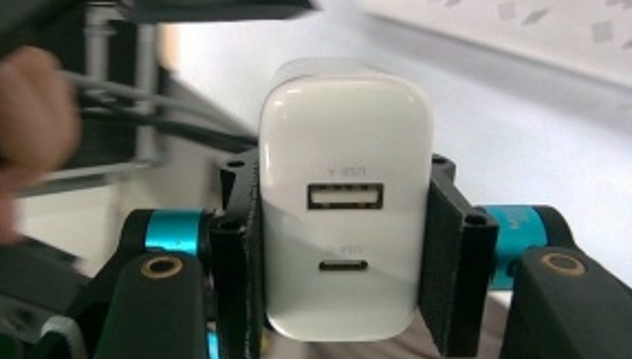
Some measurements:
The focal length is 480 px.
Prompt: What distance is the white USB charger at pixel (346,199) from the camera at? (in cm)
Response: Approximately 9.3 centimetres.

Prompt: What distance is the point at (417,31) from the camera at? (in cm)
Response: Approximately 29.5 centimetres.

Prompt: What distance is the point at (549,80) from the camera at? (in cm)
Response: Approximately 24.1 centimetres.

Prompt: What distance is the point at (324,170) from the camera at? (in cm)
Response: Approximately 9.1 centimetres.

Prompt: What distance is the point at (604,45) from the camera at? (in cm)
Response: Approximately 19.7 centimetres.

